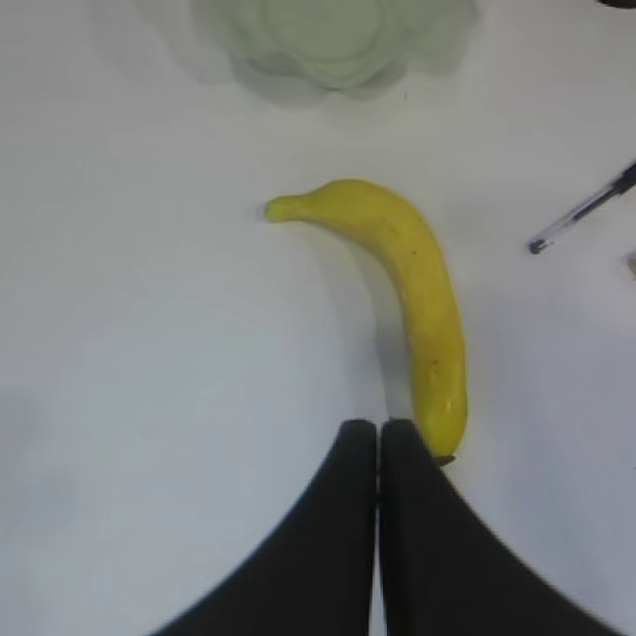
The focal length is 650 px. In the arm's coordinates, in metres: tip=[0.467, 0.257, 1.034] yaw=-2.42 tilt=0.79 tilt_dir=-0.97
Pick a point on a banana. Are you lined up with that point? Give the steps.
Banana: pixel (410, 284)
Spot straight below the gripper: (313, 543)
Offset right in the image ≈ 0.050 m
Offset up in the image ≈ 0.143 m
Image right, in the arm's axes = (cos(yaw), sin(yaw)) = (cos(-2.42), sin(-2.42)) = (-0.751, -0.661)
Image up, in the arm's axes = (-sin(yaw), cos(yaw)) = (0.661, -0.751)
Move = offset right * image right + offset up * image up = 0.050 * (-0.751, -0.661) + 0.143 * (0.661, -0.751) = (0.057, -0.140) m
New position = tip + move = (0.467, 0.257) + (0.057, -0.140) = (0.524, 0.117) m
Length of the move = sqrt(0.057^2 + (-0.140)^2) = 0.151 m
Lined up (within 0.02 m)? 0.151 >= 0.02, so no
